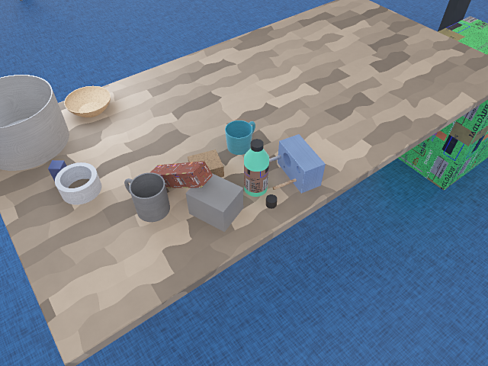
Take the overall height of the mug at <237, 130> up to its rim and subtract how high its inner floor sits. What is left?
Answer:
6 cm
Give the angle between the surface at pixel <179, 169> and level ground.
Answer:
32°
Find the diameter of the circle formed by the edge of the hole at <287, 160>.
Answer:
4 cm
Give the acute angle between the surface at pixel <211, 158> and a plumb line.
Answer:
90°
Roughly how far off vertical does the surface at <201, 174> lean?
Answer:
32°
